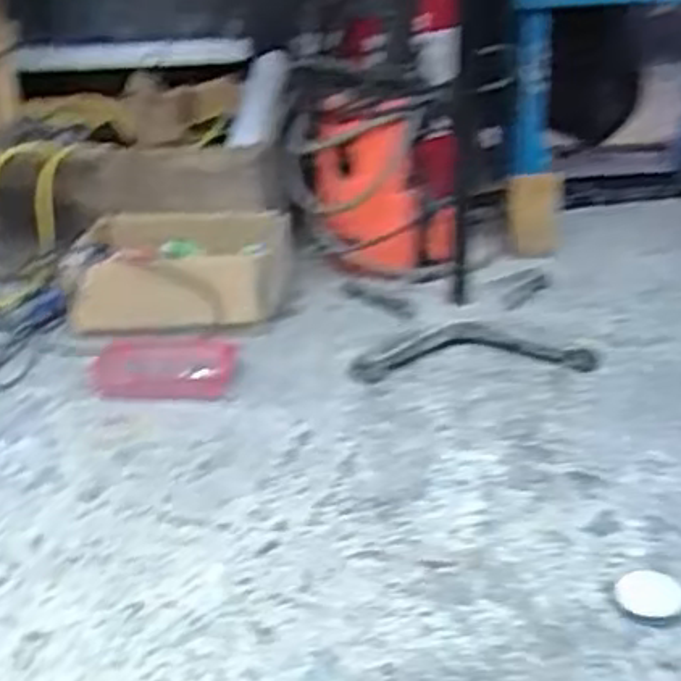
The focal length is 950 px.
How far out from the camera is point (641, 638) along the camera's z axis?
102.8cm

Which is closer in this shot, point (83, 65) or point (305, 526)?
point (305, 526)

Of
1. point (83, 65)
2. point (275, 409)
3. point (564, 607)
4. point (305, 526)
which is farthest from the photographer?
point (83, 65)

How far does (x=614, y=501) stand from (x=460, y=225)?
81.9 centimetres

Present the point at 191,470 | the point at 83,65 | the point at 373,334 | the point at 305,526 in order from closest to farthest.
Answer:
1. the point at 305,526
2. the point at 191,470
3. the point at 373,334
4. the point at 83,65

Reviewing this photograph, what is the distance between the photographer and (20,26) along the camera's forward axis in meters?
2.23

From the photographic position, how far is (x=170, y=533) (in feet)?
4.00

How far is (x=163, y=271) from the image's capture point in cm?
167.2

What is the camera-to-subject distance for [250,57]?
2217mm

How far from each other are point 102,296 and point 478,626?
0.92m

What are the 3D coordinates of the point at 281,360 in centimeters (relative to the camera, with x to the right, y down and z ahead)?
(-10.2, 3.4, 162.3)

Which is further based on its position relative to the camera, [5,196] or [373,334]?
[5,196]

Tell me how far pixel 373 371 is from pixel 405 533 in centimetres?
37.6

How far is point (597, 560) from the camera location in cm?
113.7

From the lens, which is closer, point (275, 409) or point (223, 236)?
point (275, 409)

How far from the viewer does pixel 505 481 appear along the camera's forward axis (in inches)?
50.80

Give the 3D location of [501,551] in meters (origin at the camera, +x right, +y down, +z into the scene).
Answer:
(0.192, 0.254, 1.167)

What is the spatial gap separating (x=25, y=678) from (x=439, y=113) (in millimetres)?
1186

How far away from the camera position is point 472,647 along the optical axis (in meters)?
1.03

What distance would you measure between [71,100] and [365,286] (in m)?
0.82

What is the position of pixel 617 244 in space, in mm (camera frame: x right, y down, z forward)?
(557, -194, 1969)

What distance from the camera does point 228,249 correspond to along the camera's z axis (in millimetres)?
1829

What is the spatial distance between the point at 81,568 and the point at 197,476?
23.3 cm
